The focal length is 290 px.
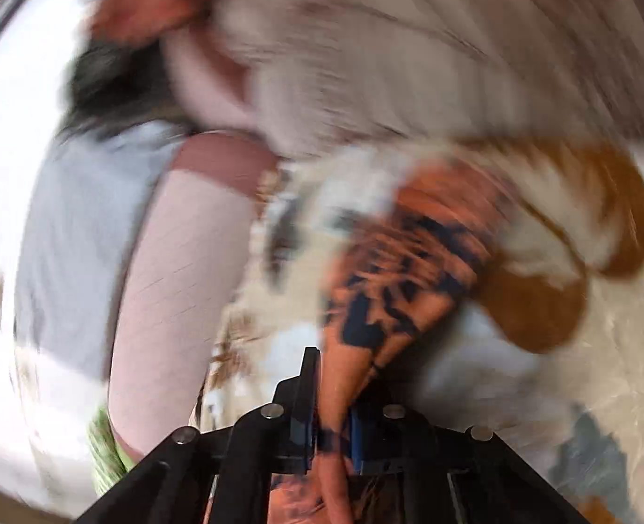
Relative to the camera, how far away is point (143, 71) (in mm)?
414

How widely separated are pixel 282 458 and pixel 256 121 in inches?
19.13

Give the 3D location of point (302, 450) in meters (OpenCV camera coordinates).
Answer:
(-0.006, 0.050, 0.064)

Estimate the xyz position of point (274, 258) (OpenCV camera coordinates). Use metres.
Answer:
(-0.061, -0.005, 0.364)

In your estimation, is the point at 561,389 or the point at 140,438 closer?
the point at 561,389

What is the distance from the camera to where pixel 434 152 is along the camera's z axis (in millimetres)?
192

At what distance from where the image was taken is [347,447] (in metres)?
0.076

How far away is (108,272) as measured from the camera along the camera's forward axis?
1.568 ft

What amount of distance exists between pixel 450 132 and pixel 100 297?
0.666 m

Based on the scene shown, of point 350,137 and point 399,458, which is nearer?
point 399,458

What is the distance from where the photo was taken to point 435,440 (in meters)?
0.061

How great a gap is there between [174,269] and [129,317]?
6.19 inches

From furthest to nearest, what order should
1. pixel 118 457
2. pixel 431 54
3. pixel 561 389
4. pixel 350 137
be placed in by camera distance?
pixel 118 457 → pixel 350 137 → pixel 431 54 → pixel 561 389

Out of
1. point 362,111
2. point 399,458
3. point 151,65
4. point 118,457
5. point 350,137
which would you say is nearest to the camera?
point 399,458

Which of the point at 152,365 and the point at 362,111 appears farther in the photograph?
the point at 152,365

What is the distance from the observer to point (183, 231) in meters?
0.441

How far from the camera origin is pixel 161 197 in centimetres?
46.9

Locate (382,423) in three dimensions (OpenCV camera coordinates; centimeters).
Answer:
(1.7, 4.6, 7.2)

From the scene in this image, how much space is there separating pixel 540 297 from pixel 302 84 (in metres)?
0.313

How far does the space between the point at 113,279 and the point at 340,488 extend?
60.6cm

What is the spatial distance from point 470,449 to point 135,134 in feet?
2.297

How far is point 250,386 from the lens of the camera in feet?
1.004

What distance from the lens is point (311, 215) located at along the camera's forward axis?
31.4cm
